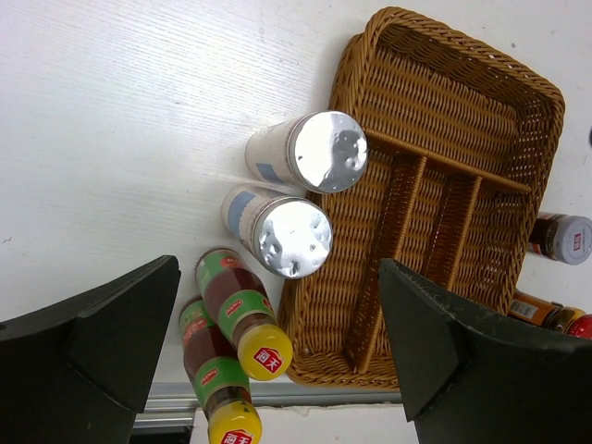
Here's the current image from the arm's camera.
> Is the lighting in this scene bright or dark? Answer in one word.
Bright
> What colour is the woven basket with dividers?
The woven basket is brown.
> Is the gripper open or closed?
It is open.
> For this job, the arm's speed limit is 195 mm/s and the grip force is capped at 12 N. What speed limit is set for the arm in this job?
195 mm/s
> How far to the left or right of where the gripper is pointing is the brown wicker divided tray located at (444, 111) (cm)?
right by 19.6 centimeters
